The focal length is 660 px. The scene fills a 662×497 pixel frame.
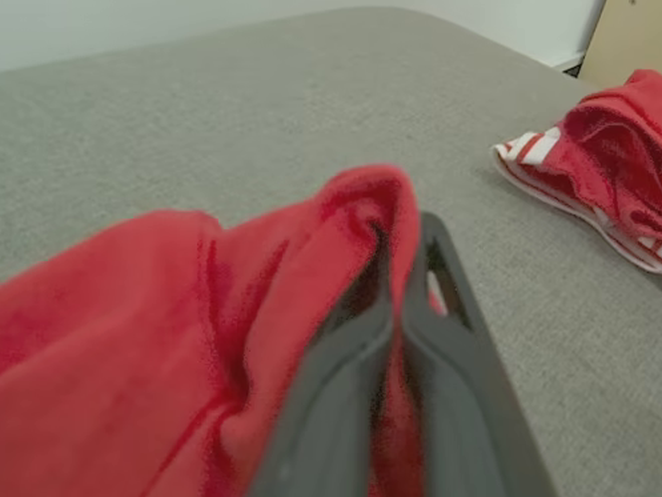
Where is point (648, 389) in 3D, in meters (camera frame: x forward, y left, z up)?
(0.232, -0.113, -0.051)

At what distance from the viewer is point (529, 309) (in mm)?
249

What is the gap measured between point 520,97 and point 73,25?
339mm

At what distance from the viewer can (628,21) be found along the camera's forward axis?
990 mm

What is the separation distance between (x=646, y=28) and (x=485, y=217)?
0.873 meters

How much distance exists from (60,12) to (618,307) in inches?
17.21

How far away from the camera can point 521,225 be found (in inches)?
11.55

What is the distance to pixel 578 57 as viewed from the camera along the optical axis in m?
1.074

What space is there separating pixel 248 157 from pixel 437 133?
11.4 cm

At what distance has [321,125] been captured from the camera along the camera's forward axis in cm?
33.8

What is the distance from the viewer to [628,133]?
289mm

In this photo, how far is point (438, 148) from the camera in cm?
34.1

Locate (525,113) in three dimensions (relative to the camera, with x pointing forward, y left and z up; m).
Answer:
(0.398, -0.122, 0.085)

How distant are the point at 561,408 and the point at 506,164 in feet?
0.434

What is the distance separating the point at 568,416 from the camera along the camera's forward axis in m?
0.215

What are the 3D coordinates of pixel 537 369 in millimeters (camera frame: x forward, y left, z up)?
(227, -71, -42)

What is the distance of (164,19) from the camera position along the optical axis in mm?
545
